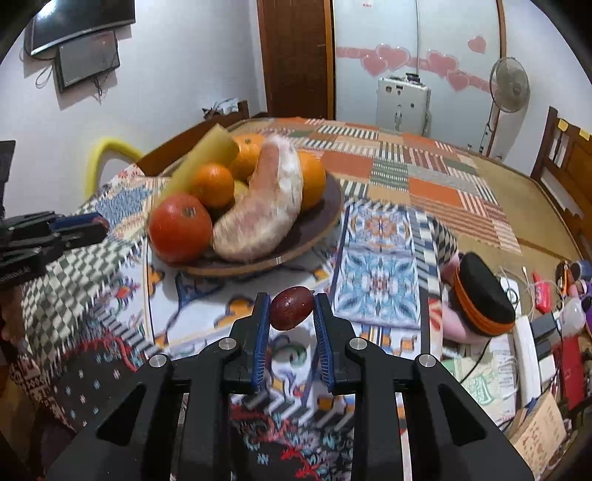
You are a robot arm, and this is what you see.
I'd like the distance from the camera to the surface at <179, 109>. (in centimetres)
Roughly 140.1 cm
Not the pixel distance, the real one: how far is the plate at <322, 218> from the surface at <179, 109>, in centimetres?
Roughly 182.0 cm
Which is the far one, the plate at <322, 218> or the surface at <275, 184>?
The plate at <322, 218>
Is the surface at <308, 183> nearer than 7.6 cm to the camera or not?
No
